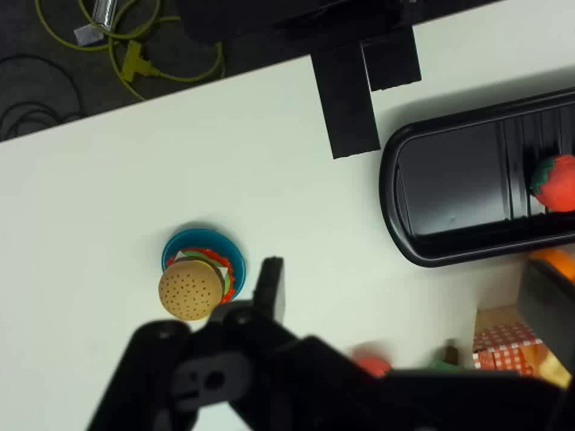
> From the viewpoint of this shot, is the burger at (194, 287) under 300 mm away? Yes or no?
No.
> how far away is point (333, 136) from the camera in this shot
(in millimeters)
Roughly 450 mm from the viewpoint.
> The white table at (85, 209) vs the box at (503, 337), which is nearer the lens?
The box sits closer.
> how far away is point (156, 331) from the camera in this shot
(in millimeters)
The camera is 109 mm from point (156, 331).
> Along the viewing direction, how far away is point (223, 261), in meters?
It's 0.498 m away.
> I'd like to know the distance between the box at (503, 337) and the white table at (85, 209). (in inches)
It's about 18.6 in.
